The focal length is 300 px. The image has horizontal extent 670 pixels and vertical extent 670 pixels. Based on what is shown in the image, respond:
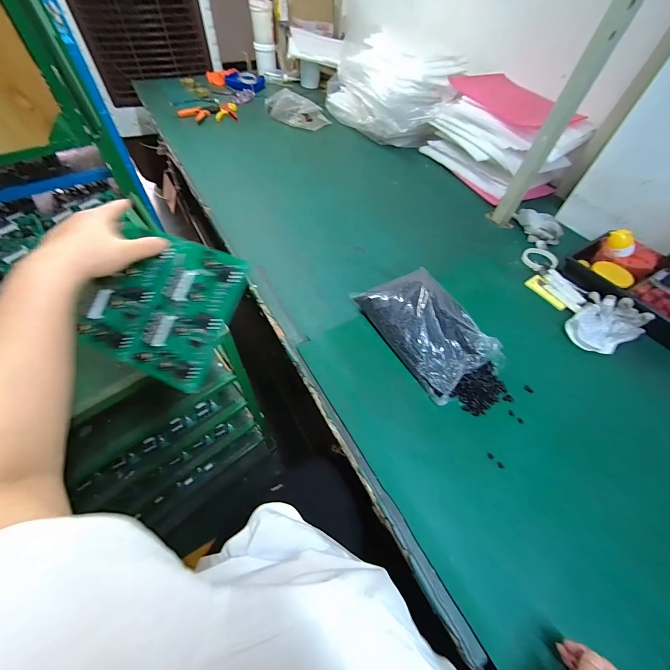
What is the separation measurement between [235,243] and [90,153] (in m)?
0.469

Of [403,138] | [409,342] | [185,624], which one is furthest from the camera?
[403,138]

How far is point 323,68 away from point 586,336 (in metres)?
1.828

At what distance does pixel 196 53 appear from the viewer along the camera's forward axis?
5.594 feet

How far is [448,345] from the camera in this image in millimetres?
619

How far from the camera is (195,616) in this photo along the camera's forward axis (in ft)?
0.572

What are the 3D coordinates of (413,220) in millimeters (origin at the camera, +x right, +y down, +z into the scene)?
(286, -416, 1074)

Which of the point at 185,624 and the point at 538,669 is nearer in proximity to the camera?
the point at 185,624

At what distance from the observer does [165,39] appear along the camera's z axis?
1617 mm

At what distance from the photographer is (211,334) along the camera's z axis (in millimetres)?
349

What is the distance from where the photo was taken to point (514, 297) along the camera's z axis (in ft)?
2.883

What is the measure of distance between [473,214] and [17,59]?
121.0cm

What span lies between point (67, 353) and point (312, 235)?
34.92 inches

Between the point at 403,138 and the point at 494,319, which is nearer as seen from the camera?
the point at 494,319

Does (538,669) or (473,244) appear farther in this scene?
(473,244)

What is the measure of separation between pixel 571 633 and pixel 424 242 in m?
0.969

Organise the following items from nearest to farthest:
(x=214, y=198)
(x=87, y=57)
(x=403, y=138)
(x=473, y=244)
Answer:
(x=214, y=198) → (x=473, y=244) → (x=403, y=138) → (x=87, y=57)

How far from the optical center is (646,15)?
34.86 inches

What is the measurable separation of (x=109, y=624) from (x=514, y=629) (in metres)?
0.509

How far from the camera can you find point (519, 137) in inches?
36.26

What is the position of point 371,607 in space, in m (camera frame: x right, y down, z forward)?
(0.031, 0.227, 0.250)

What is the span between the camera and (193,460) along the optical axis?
2.594 ft

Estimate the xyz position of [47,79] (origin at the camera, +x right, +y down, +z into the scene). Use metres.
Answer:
(-0.524, -0.465, 0.533)
